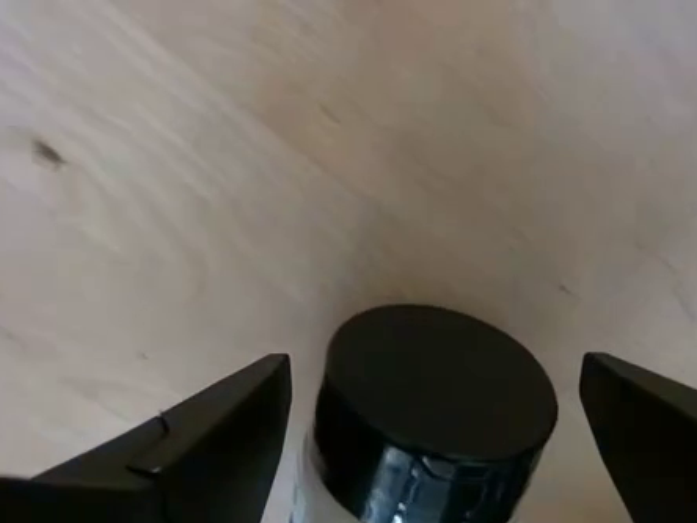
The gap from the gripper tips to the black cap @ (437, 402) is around 1.9 centimetres.
